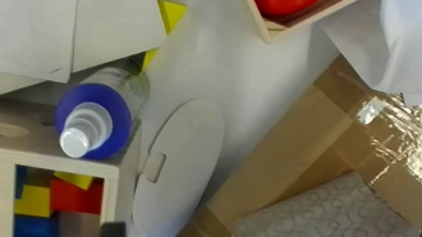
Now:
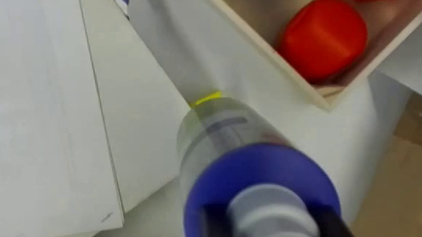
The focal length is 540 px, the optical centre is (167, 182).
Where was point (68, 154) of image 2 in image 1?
[38, 3]
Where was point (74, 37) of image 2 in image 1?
out of view
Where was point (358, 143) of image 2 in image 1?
[284, 83]
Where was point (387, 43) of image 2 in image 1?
[333, 3]
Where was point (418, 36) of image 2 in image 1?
[360, 9]
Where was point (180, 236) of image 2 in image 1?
hidden
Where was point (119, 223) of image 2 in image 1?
[65, 79]
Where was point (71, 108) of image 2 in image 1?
out of view
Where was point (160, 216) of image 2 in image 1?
hidden
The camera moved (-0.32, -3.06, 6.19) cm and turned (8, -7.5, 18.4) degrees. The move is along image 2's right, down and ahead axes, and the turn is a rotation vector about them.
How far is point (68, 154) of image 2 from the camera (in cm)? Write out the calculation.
In image 1: (38, 3)
Lens distortion: small
Corrected for the turn = (38, 3) rotated by (-8, 7.5, -18.4) degrees = (77, 122)
Parallax in y = 122 − 154 = -32 px
Pixels from centre = 122 − 182 = -60 px
Depth = (focal length × move down − pixels from centre × move ahead) / parallax = (540 × (-3.06) − (-60) × 6.19) / (-32) = (-1652.4 − (-371.4)) / (-32) = -1281 / (-32) = 40.0 cm
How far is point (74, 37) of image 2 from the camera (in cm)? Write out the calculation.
In image 1: out of view, so can't triangulate
Estimated depth ≈ 37.6 cm
